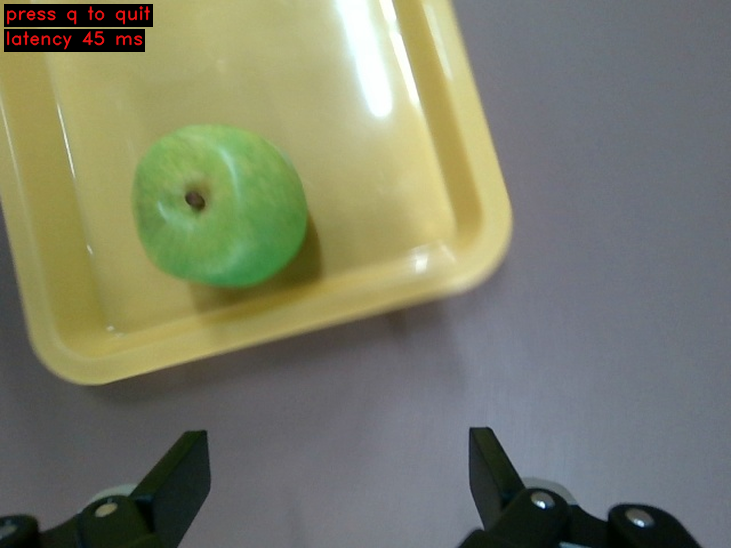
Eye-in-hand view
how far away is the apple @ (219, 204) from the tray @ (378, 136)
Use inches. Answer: 4.3
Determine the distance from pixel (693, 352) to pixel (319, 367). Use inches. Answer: 8.1
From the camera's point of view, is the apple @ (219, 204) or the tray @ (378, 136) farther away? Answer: tray
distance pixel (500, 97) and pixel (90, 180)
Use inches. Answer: 9.8
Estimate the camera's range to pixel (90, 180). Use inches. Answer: 10.5
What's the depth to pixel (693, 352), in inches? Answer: 9.3
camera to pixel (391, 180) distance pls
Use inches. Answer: 9.9
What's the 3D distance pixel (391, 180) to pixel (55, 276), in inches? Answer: 7.6
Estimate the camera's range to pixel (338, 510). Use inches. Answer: 9.8
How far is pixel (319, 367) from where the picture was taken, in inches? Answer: 10.0
